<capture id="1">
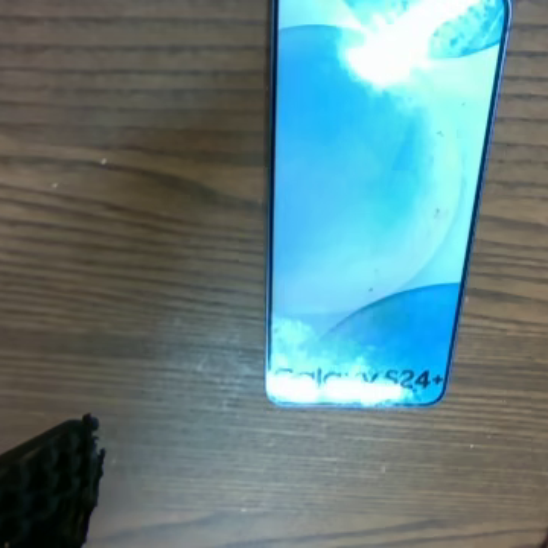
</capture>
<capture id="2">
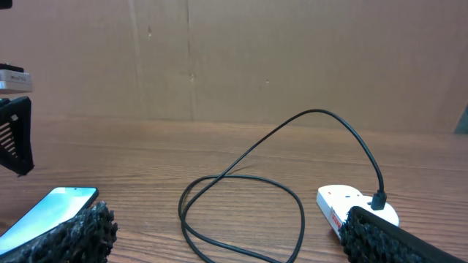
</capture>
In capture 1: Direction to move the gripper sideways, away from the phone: left.
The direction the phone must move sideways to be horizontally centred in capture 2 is right.
